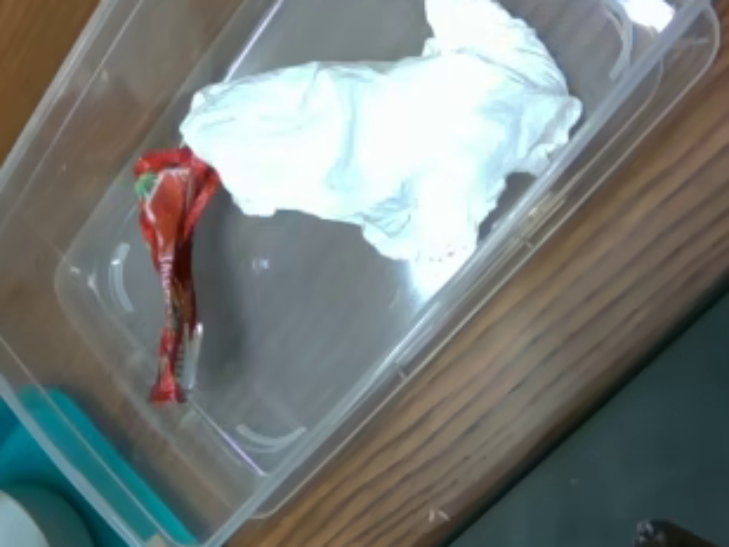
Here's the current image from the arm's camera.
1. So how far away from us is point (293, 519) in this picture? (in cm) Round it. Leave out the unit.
40
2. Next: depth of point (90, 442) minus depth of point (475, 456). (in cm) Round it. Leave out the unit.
6
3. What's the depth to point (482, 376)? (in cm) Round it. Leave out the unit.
37
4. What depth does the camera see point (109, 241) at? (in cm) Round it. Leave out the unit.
43
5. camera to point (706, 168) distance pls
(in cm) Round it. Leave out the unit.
34
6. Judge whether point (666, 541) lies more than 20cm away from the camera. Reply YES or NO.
NO
